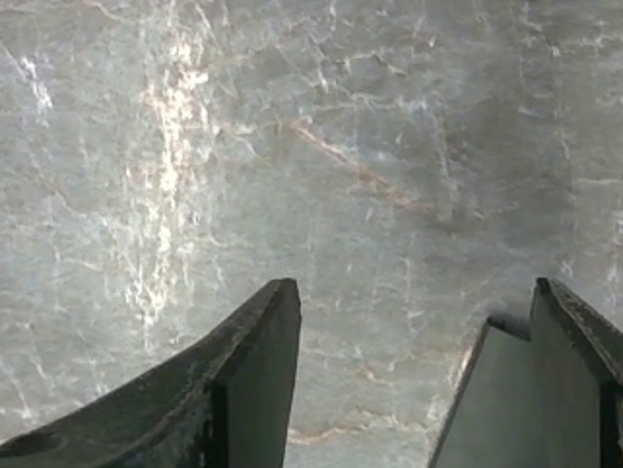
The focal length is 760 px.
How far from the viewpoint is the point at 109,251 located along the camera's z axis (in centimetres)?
21.9

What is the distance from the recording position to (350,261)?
20.8cm

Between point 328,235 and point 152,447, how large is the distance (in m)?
0.133

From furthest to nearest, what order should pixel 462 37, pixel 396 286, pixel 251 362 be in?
pixel 396 286 → pixel 462 37 → pixel 251 362

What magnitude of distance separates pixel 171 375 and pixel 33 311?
0.141 meters

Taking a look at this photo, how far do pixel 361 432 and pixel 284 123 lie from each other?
0.092 metres

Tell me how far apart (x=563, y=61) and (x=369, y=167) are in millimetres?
57

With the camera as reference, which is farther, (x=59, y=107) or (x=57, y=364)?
(x=57, y=364)

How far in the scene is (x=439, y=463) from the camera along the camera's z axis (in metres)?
0.217

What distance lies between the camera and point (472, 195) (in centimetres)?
19.7

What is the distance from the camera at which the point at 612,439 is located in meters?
0.086

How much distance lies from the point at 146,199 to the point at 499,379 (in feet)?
0.354

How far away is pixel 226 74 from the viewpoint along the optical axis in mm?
199

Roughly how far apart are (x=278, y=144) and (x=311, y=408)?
3.03 inches

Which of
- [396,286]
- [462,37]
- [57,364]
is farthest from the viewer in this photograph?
[57,364]

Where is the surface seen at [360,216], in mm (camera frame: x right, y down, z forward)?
(13, -5, 204)

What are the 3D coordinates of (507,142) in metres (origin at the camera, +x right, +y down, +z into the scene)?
(0.051, -0.024, 0.191)

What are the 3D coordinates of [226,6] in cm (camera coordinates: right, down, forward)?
(-2.1, -5.7, 19.4)

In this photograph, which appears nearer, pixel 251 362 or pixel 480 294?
pixel 251 362

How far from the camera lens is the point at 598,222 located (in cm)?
19.3

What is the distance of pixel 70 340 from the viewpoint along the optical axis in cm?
23.0

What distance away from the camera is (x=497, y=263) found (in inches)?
7.90

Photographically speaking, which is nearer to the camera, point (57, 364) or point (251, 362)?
point (251, 362)
